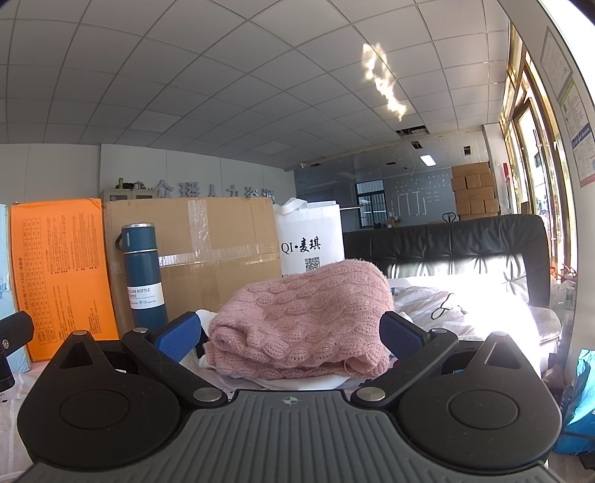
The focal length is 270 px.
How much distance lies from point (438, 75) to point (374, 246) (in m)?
2.47

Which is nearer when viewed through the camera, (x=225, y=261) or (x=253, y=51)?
(x=225, y=261)

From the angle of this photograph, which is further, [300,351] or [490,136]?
[490,136]

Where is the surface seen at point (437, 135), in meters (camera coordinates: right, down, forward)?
(2.890, -2.157, 4.501)

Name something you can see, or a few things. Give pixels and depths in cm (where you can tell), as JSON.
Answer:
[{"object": "white bag", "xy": [312, 238], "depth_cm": 80.6}, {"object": "brown cardboard box", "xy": [201, 253], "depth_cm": 58.0}, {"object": "folded pink cable-knit sweater", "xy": [305, 320]}, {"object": "black headboard", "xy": [465, 249], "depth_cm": 139.3}]

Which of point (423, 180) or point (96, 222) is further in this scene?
point (423, 180)

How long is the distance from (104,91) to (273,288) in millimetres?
3124

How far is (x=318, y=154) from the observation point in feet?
18.41

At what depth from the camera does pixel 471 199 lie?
3.22 meters

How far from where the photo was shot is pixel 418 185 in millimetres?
5770

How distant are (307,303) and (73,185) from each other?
4.20 metres

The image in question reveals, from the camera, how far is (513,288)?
1.11 metres

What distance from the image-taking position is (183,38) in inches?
67.94

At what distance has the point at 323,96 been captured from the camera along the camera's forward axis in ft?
10.32

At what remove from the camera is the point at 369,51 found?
7.140 feet

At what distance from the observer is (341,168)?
6075 mm

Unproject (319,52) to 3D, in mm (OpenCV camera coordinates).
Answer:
(310, -1893, 2200)

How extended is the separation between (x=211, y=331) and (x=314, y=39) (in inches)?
103.64
